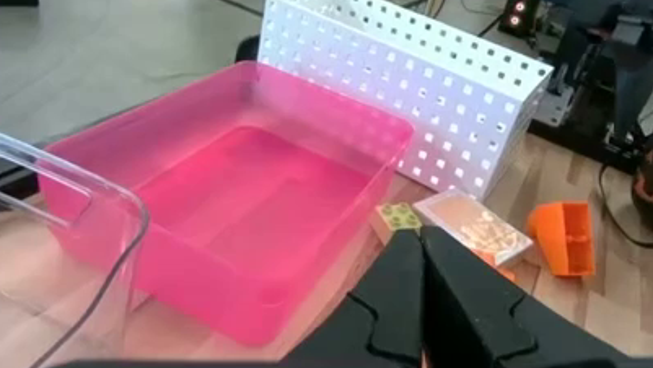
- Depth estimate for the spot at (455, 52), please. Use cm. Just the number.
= 58.5
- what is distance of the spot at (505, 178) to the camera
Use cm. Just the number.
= 57.2
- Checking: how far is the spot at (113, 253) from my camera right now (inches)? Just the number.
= 13.4
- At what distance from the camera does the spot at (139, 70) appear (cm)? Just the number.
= 262.2
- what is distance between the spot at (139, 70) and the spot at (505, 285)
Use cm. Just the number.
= 277.0
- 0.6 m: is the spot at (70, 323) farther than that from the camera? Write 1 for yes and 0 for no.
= 0
